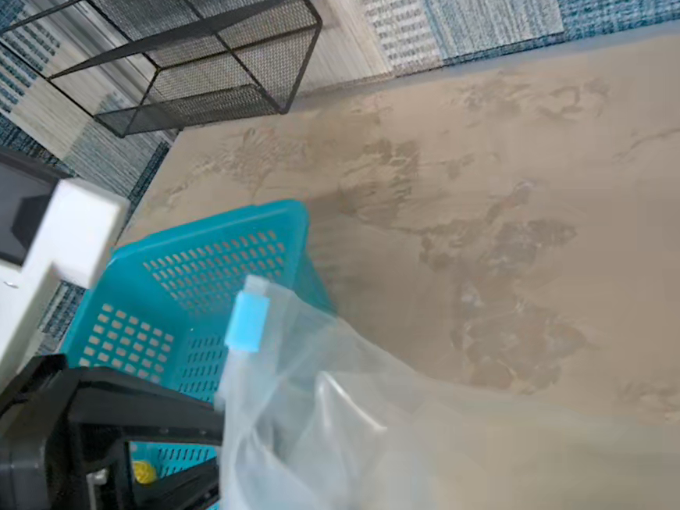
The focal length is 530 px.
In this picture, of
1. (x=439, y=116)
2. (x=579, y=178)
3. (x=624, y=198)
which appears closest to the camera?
(x=624, y=198)

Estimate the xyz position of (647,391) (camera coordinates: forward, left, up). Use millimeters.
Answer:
(308, -183, -76)

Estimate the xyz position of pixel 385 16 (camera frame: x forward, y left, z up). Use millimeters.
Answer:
(584, -51, 244)

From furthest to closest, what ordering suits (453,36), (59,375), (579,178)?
(453,36), (579,178), (59,375)

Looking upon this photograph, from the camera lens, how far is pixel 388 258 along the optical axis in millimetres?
473

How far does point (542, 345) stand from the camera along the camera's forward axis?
14.05 inches

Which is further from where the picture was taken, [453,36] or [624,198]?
[453,36]

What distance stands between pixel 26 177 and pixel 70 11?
0.679 metres

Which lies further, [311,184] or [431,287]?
[311,184]

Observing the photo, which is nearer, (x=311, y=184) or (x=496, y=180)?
(x=496, y=180)

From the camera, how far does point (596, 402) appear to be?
12.63 inches

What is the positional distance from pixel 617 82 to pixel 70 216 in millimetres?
432

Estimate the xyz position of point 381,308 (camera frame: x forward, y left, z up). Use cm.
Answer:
(44.9, -3.6, -4.3)

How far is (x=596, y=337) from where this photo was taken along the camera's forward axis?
0.341 meters

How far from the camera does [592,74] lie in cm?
45.6

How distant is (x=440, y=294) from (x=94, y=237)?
297mm

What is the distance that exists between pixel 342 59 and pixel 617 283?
0.431 m

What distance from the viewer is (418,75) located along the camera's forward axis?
0.617 meters

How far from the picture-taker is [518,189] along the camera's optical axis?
43.6cm

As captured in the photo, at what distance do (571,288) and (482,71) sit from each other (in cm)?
25.9

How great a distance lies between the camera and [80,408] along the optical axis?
18.8cm

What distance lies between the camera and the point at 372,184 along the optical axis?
0.536 meters

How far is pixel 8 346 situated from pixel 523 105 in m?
0.440
